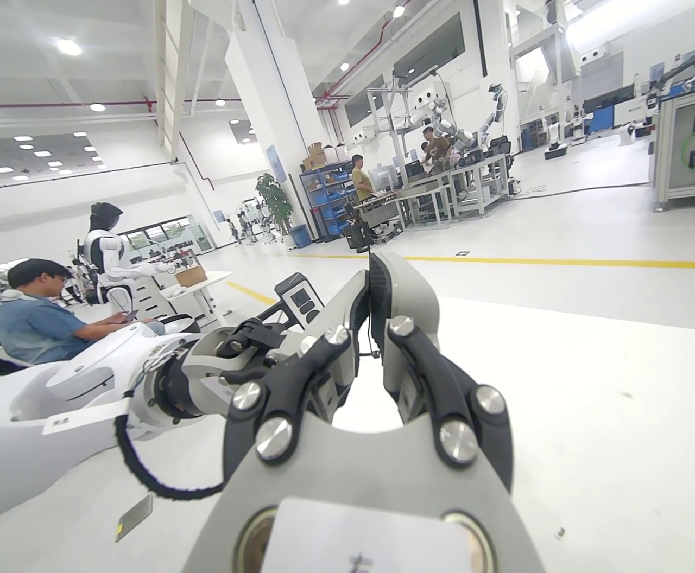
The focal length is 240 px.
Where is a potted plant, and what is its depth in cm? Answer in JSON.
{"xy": [269, 188], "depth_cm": 547.9}
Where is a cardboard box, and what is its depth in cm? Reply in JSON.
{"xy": [189, 277], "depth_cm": 254.4}
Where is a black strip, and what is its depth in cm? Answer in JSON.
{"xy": [484, 72], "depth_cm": 539.4}
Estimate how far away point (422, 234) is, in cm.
393.4
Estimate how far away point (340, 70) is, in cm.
644.7
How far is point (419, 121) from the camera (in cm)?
404.1
